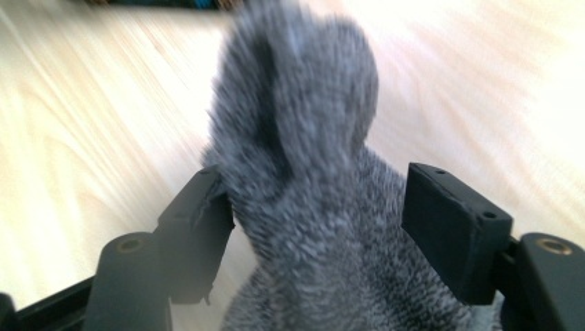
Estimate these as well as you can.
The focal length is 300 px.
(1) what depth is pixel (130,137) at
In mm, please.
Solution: Pixel (130,137) sits 168 mm from the camera.
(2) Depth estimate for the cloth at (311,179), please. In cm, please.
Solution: The distance between the lens and the cloth at (311,179) is 7.6 cm.
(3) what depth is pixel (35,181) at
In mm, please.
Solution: The estimated depth of pixel (35,181) from the camera is 159 mm.
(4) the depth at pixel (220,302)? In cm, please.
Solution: Relative to the camera, pixel (220,302) sits at a depth of 13.1 cm.
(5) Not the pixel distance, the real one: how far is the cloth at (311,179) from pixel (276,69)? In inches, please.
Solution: The cloth at (311,179) and pixel (276,69) sit about 1.2 in from each other.
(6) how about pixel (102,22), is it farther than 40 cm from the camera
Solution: no
